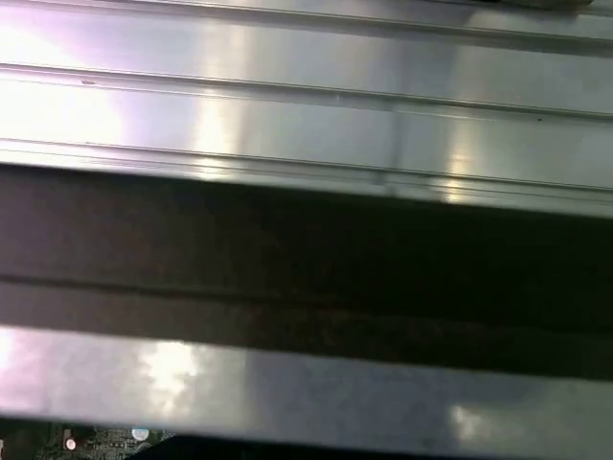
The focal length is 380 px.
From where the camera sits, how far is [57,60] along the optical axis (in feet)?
0.668

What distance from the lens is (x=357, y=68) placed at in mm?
208

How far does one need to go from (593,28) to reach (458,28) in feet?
0.245

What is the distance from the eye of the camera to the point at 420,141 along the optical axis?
0.211m

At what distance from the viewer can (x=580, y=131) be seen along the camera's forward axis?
211 mm

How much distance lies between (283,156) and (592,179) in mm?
175

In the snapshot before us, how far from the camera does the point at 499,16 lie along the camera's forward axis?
0.208 metres

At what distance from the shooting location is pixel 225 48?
207 millimetres

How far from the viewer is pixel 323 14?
207 mm

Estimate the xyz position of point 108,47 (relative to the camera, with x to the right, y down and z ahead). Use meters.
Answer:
(-0.108, -0.102, 0.204)

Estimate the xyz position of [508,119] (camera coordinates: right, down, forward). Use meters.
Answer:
(0.113, -0.065, 0.211)

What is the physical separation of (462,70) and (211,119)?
0.465 feet

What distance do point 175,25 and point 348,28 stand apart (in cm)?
9.5

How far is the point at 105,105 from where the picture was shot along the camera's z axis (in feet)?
0.674

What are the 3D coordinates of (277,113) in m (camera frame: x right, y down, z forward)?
(-0.016, -0.067, 0.209)

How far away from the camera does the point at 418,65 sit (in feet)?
0.682

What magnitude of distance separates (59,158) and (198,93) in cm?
8.4

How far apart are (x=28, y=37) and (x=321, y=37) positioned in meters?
0.159
